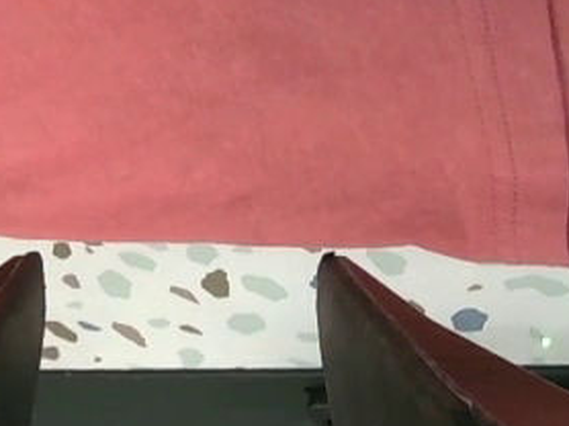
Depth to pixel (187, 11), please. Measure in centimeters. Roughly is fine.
Estimated at 22 cm.
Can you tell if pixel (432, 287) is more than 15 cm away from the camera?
yes
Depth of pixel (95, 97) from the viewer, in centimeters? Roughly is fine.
Approximately 25 cm.
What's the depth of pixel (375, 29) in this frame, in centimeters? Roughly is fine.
Maybe 21 cm.
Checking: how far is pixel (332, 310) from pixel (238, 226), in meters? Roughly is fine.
They're about 0.14 m apart.
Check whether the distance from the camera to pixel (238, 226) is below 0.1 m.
no
